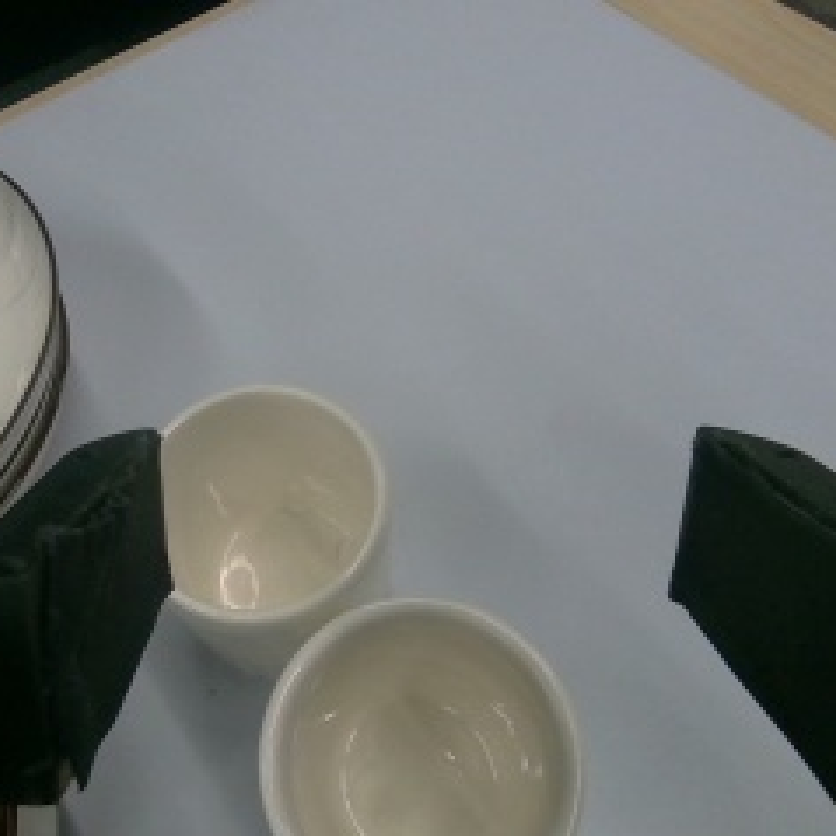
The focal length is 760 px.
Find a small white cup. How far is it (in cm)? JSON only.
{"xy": [274, 470], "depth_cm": 21.7}
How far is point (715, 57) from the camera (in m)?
0.367
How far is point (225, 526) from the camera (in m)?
0.228
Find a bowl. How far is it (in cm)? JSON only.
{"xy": [418, 736], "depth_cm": 20.8}
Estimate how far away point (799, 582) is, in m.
0.078
